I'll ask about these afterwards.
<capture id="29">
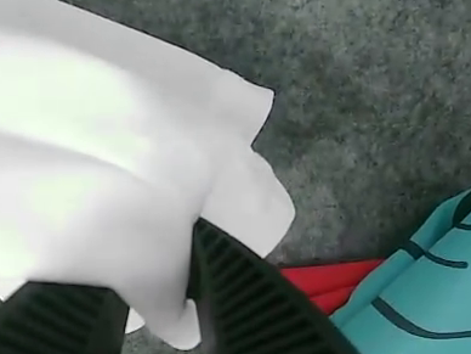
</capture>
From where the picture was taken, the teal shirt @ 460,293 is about 18 cm away.
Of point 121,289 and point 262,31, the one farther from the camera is point 262,31.
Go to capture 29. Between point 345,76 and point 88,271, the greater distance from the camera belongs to point 345,76.
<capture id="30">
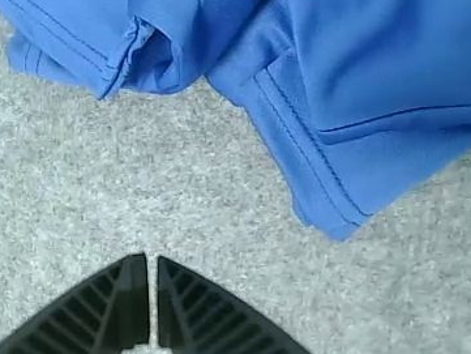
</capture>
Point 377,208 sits 24 cm from the camera.
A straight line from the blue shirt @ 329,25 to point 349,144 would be 5 cm long.
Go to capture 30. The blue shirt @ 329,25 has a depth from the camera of 20 cm.
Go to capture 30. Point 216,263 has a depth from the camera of 28 cm.
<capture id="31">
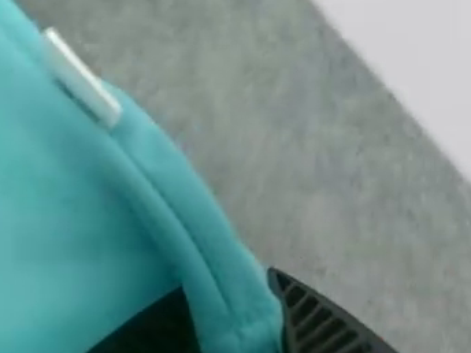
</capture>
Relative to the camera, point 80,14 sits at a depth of 27 cm.
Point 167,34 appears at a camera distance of 30 cm.
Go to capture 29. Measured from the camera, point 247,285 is 11 cm away.
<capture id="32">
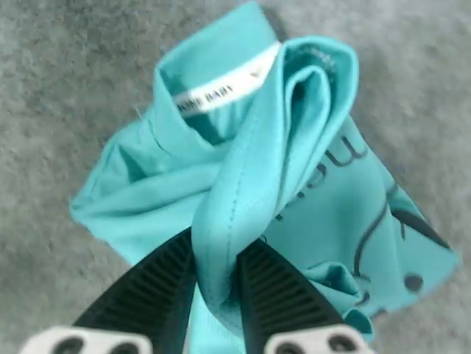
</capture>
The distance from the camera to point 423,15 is 16 cm.
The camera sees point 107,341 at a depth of 7 cm.
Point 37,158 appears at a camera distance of 17 cm.
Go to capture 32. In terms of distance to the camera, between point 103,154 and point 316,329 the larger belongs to point 103,154.
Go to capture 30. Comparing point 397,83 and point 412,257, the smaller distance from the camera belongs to point 397,83.
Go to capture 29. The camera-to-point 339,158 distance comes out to 21 cm.
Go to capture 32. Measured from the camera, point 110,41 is 15 cm away.
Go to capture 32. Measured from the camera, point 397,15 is 15 cm away.
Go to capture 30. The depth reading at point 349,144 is 23 cm.
